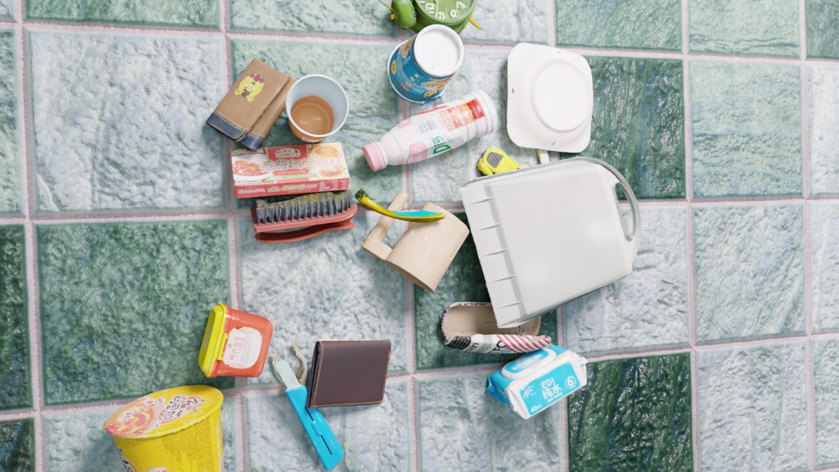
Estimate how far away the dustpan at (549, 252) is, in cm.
91.5
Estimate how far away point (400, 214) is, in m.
0.829
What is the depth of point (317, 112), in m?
0.766
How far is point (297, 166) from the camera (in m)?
0.811
